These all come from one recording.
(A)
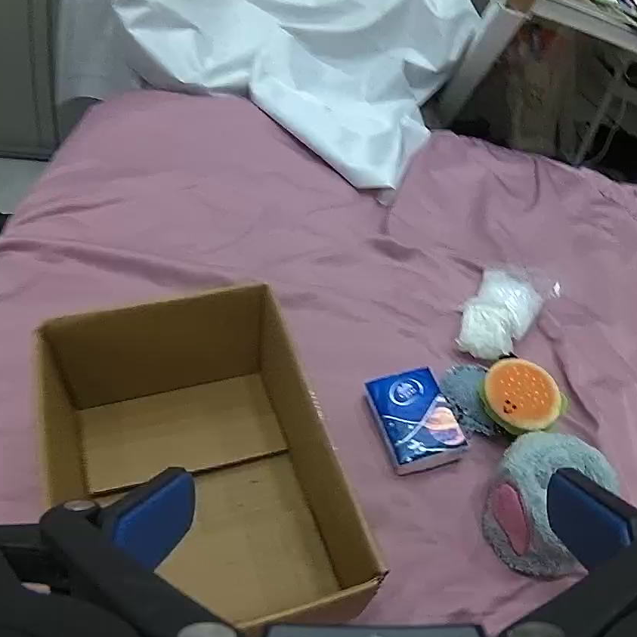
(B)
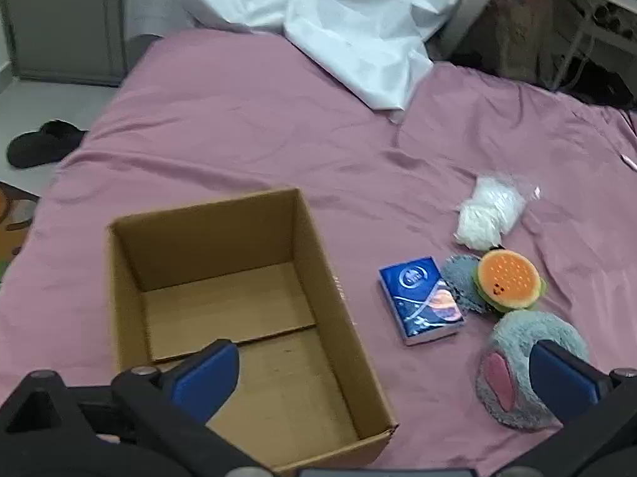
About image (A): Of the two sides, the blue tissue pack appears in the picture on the right.
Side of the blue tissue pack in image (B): right.
